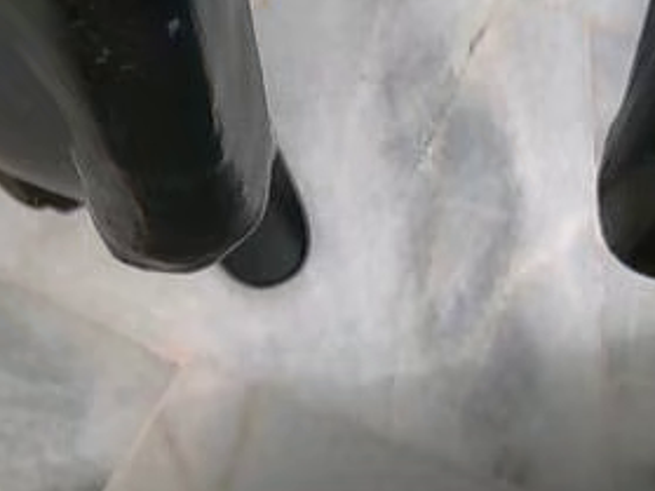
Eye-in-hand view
Q1. Who's closer to the camera, the surface at <496, 172> or the surface at <191, 189>?
A1. the surface at <191, 189>

Q2. which is deeper the surface at <271, 261> or the surface at <92, 153>
A2. the surface at <271, 261>

Q3. Need depth of the surface at <653, 268> from the camera.
A3. 9.5 cm

